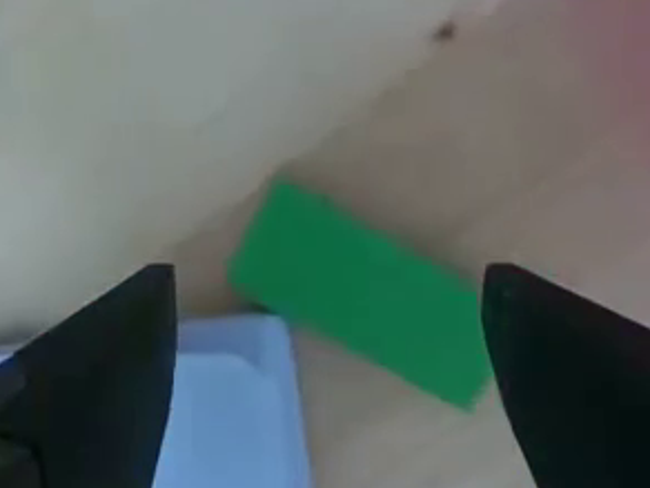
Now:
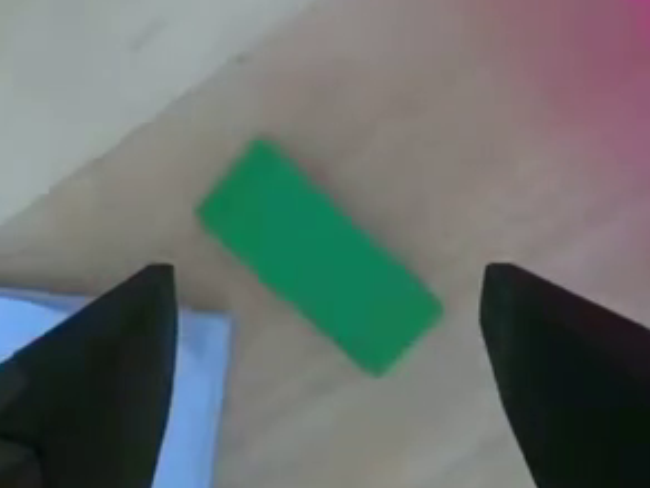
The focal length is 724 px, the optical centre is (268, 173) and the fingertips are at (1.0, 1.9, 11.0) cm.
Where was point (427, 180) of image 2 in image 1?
[551, 253]
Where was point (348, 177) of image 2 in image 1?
[454, 247]
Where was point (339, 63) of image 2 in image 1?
[446, 132]
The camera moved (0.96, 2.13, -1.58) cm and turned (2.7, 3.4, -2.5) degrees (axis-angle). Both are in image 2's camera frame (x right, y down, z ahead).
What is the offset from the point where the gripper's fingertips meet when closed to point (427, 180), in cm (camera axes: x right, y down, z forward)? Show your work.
In image 1: (551, 253)
Lens distortion: small
With the camera's turn undone = (551, 253) rotated by (-2.7, -3.4, 2.5) degrees = (500, 297)
Disparity in y = 297 − 180 = 117 px
Pixels from centre = 297 − 173 = 124 px
Depth = (focal length × move down − pixels from centre × move ahead) ÷ disparity = (724 × 2.13 − 124 × (-1.58)) ÷ 117 = (1542.12 − (-195.92)) ÷ 117 = 1738.04 ÷ 117 = 14.9 cm
Right of the camera = (x − centre x) × depth ÷ focal length = (427 − 268) × 14.9 ÷ 724 = 3.3 cm
Down from the camera = (y − centre y) × depth ÷ focal length = (180 − 173) × 14.9 ÷ 724 = 0.1 cm
Offset = (right, down, depth) − fingertips = (3.3, 0.1, 14.9) − (1.0, 1.9, 11.0) = (2.3, -1.8, 3.9) cm
Between the fingers? no
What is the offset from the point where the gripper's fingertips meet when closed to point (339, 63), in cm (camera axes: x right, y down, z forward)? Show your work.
In image 1: (446, 132)
Lens distortion: small
With the camera's turn undone = (446, 132) rotated by (-2.7, -3.4, 2.5) degrees = (402, 173)
Disparity in y = 173 − 63 = 110 px
Pixels from centre = 173 − 173 = 0 px
Depth = (focal length × move down − pixels from centre × move ahead) ÷ disparity = (724 × 2.13 − 0 × (-1.58)) ÷ 110 = (1542.12 − 0) ÷ 110 = 1542.12 ÷ 110 = 14.0 cm
Right of the camera = (x − centre x) × depth ÷ focal length = (339 − 268) × 14.0 ÷ 724 = 1.4 cm
Down from the camera = (y − centre y) × depth ÷ focal length = (63 − 173) × 14.0 ÷ 724 = -2.1 cm
Offset = (right, down, depth) − fingertips = (1.4, -2.1, 14.0) − (1.0, 1.9, 11.0) = (0.4, -4.0, 3.0) cm
Between the fingers? no
